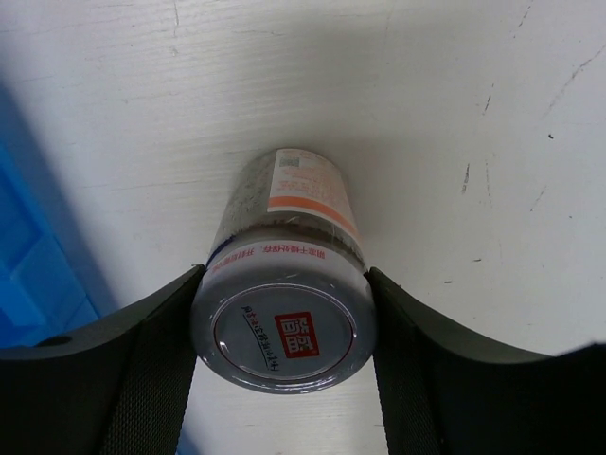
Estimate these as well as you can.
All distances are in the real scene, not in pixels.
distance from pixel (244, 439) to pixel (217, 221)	9.0 in.
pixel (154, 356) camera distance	3.7 in.
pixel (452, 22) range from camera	6.0 in.
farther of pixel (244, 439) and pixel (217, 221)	Pixel (244, 439).
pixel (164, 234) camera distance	8.3 in.
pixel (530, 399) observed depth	1.8 in.
